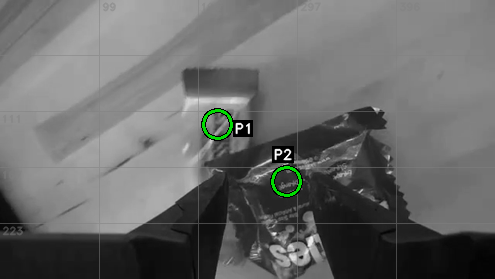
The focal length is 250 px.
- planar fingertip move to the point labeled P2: Right: 0.6 cm, up: 0.2 cm
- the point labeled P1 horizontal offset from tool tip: Left: 2.4 cm
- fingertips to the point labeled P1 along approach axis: 1.4 cm
